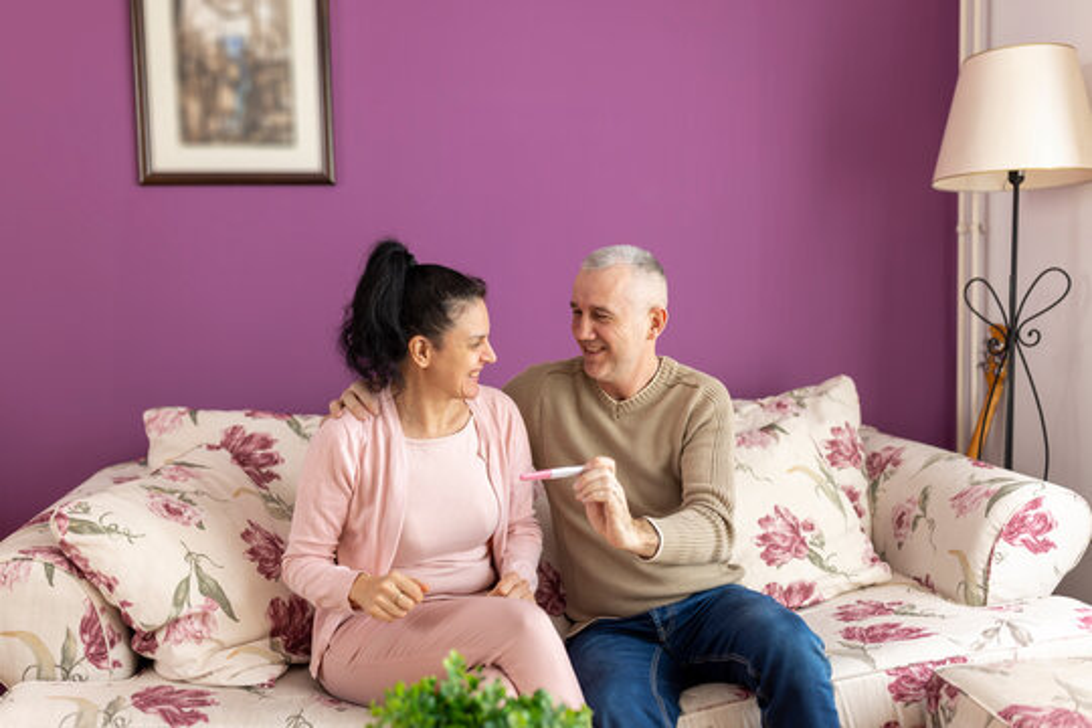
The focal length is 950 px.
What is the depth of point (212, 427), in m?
2.078
